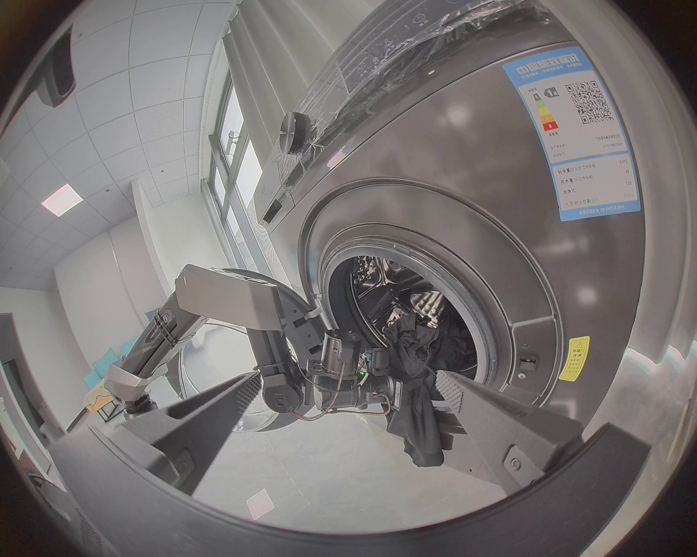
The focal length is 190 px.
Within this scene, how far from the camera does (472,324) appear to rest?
0.163m

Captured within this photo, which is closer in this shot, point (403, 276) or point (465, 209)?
point (465, 209)

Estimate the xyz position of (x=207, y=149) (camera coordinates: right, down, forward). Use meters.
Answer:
(-2.191, -1.999, 2.129)

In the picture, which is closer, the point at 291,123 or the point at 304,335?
the point at 291,123

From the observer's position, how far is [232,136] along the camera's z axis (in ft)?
5.362

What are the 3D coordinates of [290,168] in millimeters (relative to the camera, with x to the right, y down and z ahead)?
(-83, -158, 243)

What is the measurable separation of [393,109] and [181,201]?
171.48 inches

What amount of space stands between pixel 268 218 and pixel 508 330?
1.494 ft

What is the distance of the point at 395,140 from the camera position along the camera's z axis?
13.5 cm

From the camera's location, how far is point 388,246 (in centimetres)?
20.3

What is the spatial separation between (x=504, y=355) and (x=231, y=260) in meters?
4.073

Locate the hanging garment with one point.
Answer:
(422, 435)

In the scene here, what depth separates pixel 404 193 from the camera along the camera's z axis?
157 millimetres

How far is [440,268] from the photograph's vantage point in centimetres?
17.0

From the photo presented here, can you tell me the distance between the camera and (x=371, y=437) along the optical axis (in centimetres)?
52.4

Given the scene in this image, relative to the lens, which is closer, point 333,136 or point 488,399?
point 488,399

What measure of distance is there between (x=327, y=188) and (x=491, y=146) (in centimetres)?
18.2

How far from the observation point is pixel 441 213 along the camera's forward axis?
14.2cm
